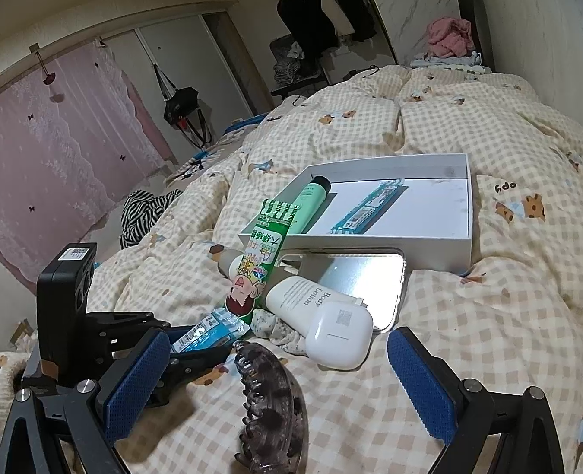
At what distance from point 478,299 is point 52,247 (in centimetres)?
184.1

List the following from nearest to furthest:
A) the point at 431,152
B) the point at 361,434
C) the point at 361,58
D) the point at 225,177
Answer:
the point at 361,434
the point at 431,152
the point at 225,177
the point at 361,58

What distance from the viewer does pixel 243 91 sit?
2.48 meters

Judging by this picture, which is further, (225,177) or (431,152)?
(225,177)

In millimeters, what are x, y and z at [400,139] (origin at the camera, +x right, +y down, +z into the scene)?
(189, -170, 414)

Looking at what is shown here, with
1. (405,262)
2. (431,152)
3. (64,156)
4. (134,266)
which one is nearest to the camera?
(405,262)

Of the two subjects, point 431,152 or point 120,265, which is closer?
point 431,152

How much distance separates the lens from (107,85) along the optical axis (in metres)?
1.30

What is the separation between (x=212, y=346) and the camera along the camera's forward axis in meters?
0.20

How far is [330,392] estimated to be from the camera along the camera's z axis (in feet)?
0.46

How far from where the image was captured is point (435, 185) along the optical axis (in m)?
0.32

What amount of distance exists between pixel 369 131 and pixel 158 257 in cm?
43.2

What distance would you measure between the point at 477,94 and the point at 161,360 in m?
0.64

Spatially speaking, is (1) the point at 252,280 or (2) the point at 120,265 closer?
(1) the point at 252,280

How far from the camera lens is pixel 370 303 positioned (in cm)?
19.9

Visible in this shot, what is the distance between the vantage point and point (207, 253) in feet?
1.04

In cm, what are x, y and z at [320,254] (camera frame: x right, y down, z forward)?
(2.9, 1.8, 26.8)

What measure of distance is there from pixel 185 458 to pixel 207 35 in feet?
9.56

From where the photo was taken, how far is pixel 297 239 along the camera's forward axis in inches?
10.98

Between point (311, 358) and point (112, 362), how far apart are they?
0.15 m

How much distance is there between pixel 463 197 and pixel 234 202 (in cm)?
35.6

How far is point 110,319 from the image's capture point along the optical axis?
0.19 m

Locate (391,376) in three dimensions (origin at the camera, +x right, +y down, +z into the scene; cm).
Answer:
(6.0, 8.0, 13.3)
